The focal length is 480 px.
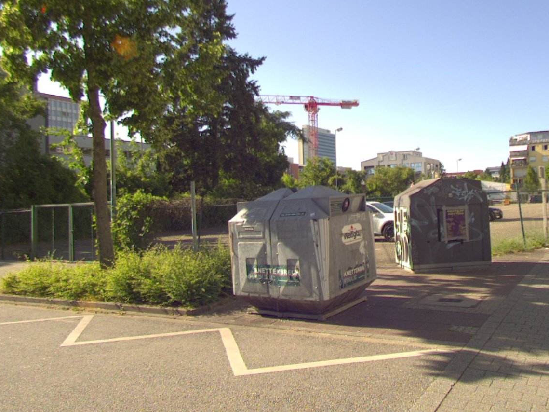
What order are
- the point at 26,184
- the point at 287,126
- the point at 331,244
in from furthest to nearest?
the point at 287,126
the point at 26,184
the point at 331,244

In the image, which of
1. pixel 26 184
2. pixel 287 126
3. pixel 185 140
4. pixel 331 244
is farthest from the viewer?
pixel 287 126

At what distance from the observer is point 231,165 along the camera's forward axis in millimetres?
41856

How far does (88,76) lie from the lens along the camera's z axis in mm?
7899

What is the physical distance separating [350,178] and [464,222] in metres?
54.2

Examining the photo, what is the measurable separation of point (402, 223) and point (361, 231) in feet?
11.9

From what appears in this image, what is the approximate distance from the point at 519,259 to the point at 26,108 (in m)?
28.7

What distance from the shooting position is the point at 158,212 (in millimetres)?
13032

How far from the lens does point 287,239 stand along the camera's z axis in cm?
593

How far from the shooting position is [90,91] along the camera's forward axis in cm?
919

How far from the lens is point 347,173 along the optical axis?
208 ft

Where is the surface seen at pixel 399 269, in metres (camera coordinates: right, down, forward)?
(2.64, 1.30, 9.94)

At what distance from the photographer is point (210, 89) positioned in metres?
10.8

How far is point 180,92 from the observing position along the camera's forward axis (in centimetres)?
1055

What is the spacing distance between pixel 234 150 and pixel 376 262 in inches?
1405

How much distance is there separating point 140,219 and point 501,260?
9128mm

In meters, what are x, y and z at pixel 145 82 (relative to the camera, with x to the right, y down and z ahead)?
(-2.07, -1.97, 8.01)

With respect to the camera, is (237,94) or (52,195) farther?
(237,94)

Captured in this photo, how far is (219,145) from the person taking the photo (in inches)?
1597

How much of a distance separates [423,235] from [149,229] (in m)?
7.27

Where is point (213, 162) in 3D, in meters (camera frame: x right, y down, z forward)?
(-4.88, -3.49, 39.80)

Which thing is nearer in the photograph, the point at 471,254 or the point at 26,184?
the point at 471,254

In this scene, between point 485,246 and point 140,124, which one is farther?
point 485,246
